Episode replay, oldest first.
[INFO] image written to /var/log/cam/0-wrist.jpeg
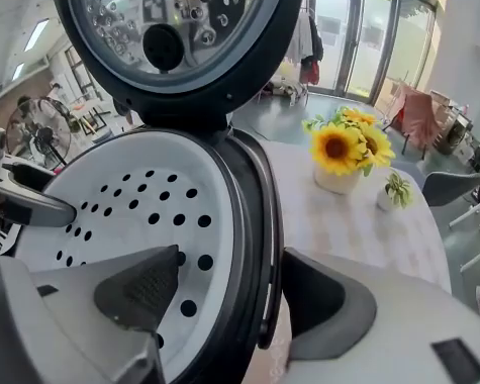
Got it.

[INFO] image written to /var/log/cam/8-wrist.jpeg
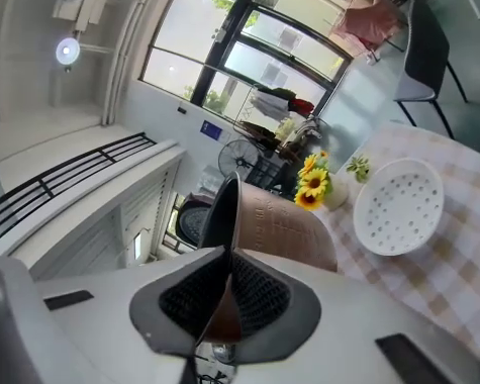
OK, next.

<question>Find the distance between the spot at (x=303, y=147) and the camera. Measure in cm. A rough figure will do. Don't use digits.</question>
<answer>two hundred seventy-eight centimetres</answer>
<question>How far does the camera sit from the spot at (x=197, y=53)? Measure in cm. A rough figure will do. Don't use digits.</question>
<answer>two hundred forty-eight centimetres</answer>
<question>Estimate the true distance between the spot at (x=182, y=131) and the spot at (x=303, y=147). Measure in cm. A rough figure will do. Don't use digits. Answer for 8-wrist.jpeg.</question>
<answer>two hundred sixty-eight centimetres</answer>
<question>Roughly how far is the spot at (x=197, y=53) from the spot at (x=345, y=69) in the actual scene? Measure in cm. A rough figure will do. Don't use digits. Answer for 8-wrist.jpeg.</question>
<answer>three hundred seventeen centimetres</answer>
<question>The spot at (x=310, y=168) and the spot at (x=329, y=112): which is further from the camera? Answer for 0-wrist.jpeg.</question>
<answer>the spot at (x=329, y=112)</answer>
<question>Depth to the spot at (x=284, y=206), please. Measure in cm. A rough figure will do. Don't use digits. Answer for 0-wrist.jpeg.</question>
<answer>thirty-one centimetres</answer>
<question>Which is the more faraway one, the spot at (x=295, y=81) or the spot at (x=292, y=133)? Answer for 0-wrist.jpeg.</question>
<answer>the spot at (x=295, y=81)</answer>
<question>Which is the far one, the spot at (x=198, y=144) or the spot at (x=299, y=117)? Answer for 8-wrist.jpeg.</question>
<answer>the spot at (x=198, y=144)</answer>
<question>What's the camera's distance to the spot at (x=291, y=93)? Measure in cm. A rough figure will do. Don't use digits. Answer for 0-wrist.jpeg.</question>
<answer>two hundred twelve centimetres</answer>
